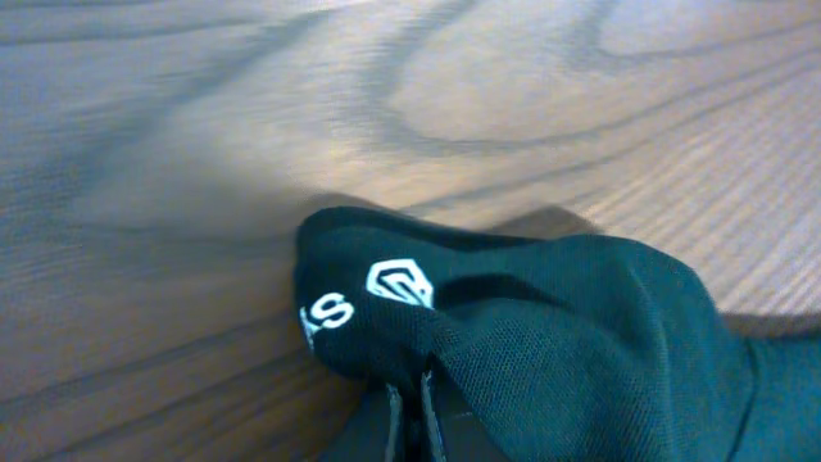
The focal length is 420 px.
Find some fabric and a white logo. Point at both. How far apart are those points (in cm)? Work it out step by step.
Fabric: pixel (566, 326), depth ~ 10.5 cm
White logo: pixel (398, 282), depth ~ 10.4 cm
Gap across the image ~ 4.4 cm
Depth gap = 10.5 - 10.4 = 0.1 cm
Total distance = sqrt(gap across the image**2 + depth gap**2) = sqrt(4.4**2 + 0.1**2) = 4.4 cm
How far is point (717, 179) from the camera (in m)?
0.19
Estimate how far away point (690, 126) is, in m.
0.19
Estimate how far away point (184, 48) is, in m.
0.12
